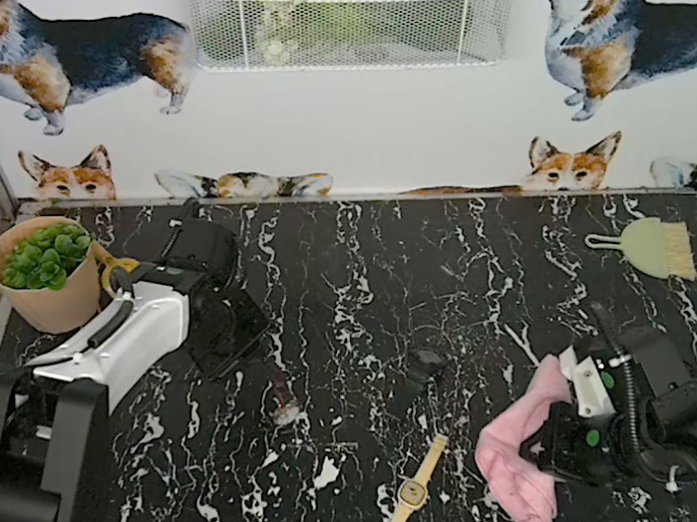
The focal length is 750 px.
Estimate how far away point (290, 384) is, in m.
1.017
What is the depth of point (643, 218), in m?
1.217
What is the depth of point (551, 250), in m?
1.175
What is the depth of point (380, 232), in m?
1.201
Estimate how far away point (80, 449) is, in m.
0.501
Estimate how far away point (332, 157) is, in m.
1.236
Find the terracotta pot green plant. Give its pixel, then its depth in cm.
(46, 266), 96.8 cm
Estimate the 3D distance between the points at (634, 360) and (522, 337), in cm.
45.2
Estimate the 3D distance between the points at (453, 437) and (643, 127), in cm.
60.5
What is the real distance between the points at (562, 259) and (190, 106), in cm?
62.1
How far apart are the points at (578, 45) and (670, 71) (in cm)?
15.6
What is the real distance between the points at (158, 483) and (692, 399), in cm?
62.4
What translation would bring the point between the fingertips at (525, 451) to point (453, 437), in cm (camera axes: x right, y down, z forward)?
-5.2, 2.3, 16.3
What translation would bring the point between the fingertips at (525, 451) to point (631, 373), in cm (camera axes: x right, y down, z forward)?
3.7, -11.3, -19.0
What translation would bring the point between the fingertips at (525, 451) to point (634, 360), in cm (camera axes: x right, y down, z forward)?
4.2, -12.3, -18.6
